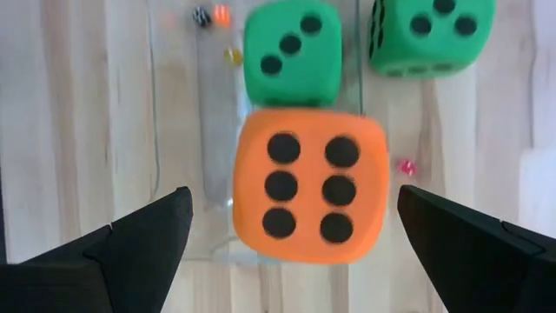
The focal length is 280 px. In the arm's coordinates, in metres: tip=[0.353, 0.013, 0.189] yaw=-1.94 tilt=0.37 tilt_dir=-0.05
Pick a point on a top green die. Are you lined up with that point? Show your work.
Top green die: pixel (292, 39)
Where the gripper would land: (304, 192)
Error right in the image ~ -0.010 m
Error up in the image ~ 0.107 m
Image right, in the arm's axes = (cos(yaw), sin(yaw)) = (cos(-1.94), sin(-1.94)) = (-0.361, -0.933)
Image up, in the arm's axes = (-sin(yaw), cos(yaw)) = (0.933, -0.361)
Move = error right * image right + error up * image up = -0.010 * (-0.361, -0.933) + 0.107 * (0.933, -0.361) = (0.103, -0.029) m
Goal = tip + move = (0.353, 0.013) + (0.103, -0.029) = (0.456, -0.016) m
Distance to move = sqrt(0.103**2 + (-0.029)**2) = 0.107 m
Lined up (within 0.02 m)? 0.107 >= 0.02, so no
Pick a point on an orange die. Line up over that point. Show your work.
Orange die: pixel (311, 169)
Where the gripper would land: (304, 192)
Error right in the image ~ 0.004 m
Error up in the image ~ 0.012 m
Image right, in the arm's axes = (cos(yaw), sin(yaw)) = (cos(-1.94), sin(-1.94)) = (-0.361, -0.933)
Image up, in the arm's axes = (-sin(yaw), cos(yaw)) = (0.933, -0.361)
Move = error right * image right + error up * image up = 0.004 * (-0.361, -0.933) + 0.012 * (0.933, -0.361) = (0.010, -0.008) m
Goal = tip + move = (0.353, 0.013) + (0.010, -0.008) = (0.363, 0.005) m
Distance to move = sqrt(0.010**2 + (-0.008)**2) = 0.013 m
Lined up to begin with (within 0.02 m)? 0.013 < 0.02, so yes
